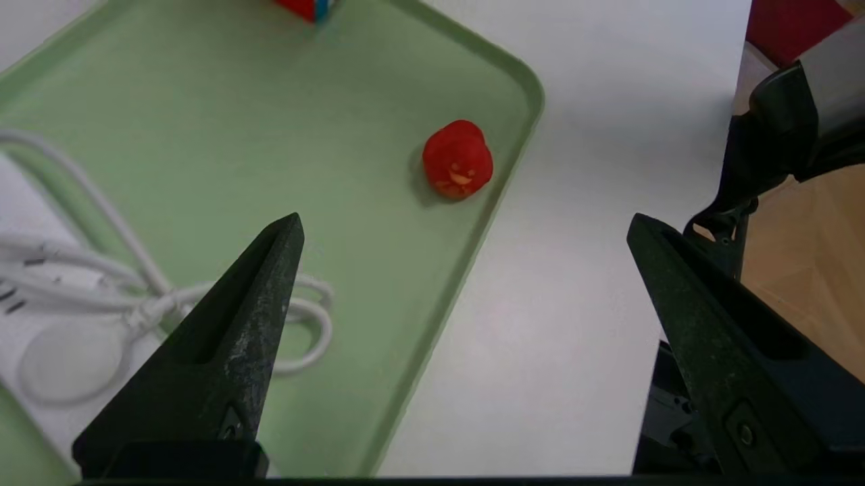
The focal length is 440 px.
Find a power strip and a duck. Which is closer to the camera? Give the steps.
Power strip: pixel (38, 300), depth ~ 18.0 cm
Duck: pixel (457, 160), depth ~ 26.4 cm
Comparison: 18.0 < 26.4
Closer to the camera: power strip
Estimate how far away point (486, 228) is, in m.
0.28
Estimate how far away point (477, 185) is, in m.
0.27
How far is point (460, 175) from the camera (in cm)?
26.5
